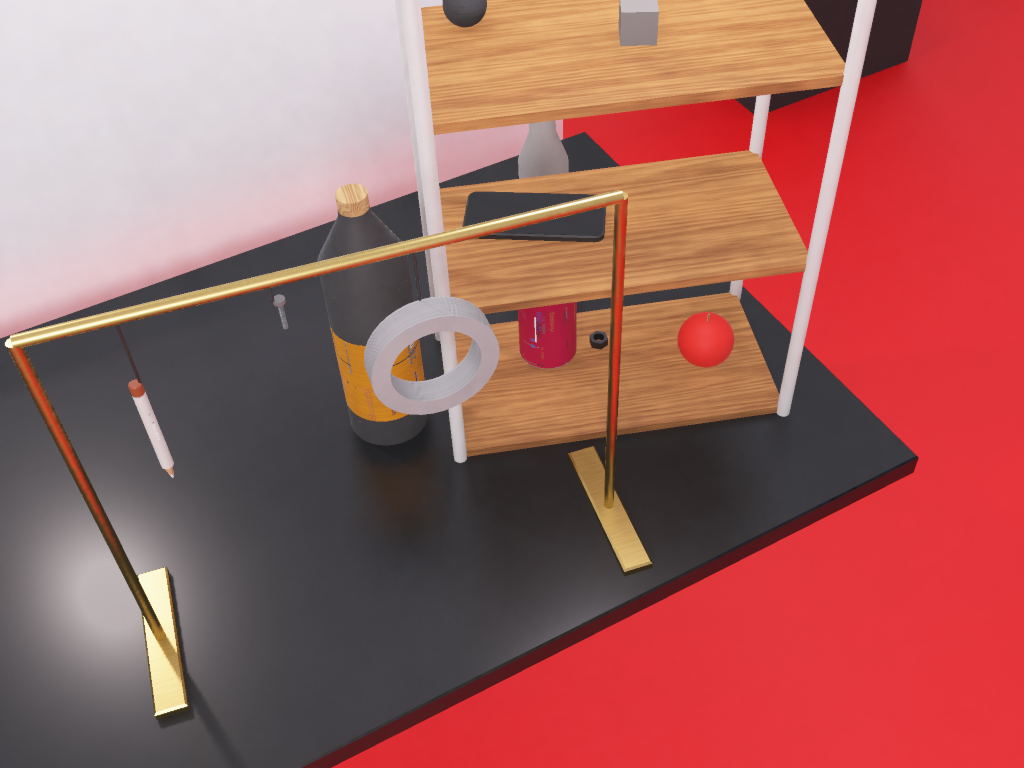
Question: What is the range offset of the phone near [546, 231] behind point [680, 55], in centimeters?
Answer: 15.7 cm

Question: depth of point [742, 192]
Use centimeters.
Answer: 119.1 cm

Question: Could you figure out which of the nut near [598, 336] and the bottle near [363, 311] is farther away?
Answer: The nut

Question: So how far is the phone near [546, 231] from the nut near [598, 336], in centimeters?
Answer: 22.8 cm

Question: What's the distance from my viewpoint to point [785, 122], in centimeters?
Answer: 279.0 cm

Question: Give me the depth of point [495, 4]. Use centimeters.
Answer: 106.1 cm

